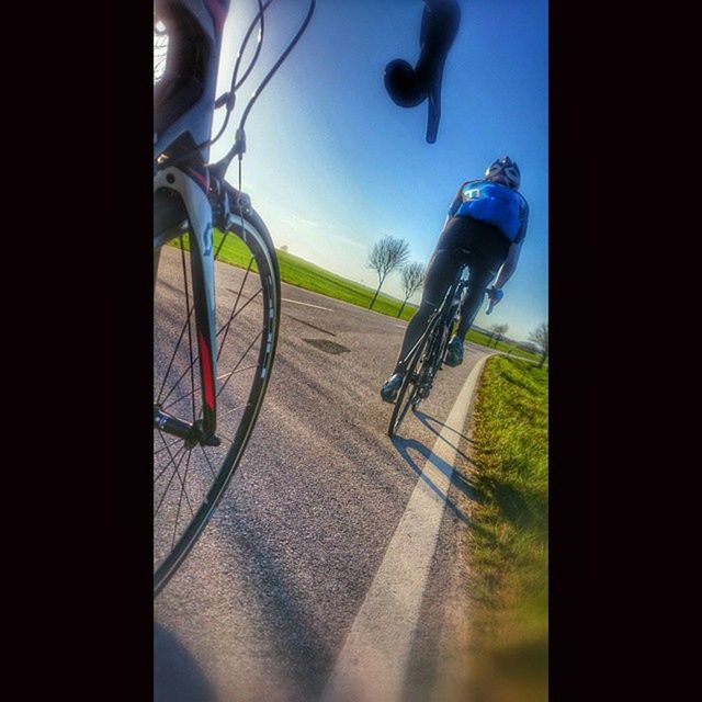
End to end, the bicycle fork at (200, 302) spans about 14.5 in.
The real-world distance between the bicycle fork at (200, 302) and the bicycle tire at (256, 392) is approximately 6.0 in.
